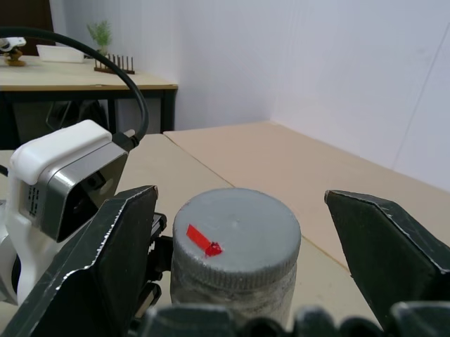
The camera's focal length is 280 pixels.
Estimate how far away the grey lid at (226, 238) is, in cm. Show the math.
Physical span ≈ 4.5 cm
Edges: (174, 238), (300, 238)
Span in the image = 300 - 174 = 126 px
Distance = focal length * physical span / span in the image = 280 * 4.5 / 126 = 10.0 cm
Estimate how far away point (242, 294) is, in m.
0.088
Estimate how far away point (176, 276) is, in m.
0.101
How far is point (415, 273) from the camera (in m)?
0.062
